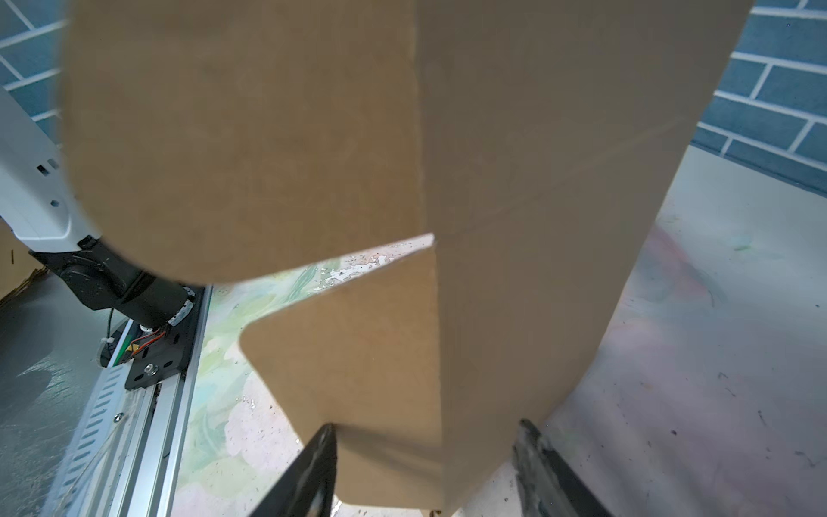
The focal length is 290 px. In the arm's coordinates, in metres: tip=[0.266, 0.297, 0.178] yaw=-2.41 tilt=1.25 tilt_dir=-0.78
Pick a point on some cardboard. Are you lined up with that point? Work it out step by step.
Cardboard: at (306, 132)
Where the gripper would land if lowered vertically: (426, 447)
Gap right in the picture ≈ -0.002 m
Gap up in the picture ≈ 0.018 m
Picture right, in the arm's axes = (cos(yaw), sin(yaw)) = (cos(-2.41), sin(-2.41)) = (-0.744, -0.668)
Picture up, in the arm's axes = (-sin(yaw), cos(yaw)) = (0.668, -0.744)
Move = gap right × picture right + gap up × picture up = -0.002 × (-0.744, -0.668) + 0.018 × (0.668, -0.744) = (0.014, -0.012) m
New position = tip + move = (0.266, 0.297) + (0.014, -0.012) = (0.280, 0.285) m
Distance to move = √(0.014² + (-0.012)²) = 0.018 m
Lined up (within 0.02 m)? 0.018 < 0.02, so yes
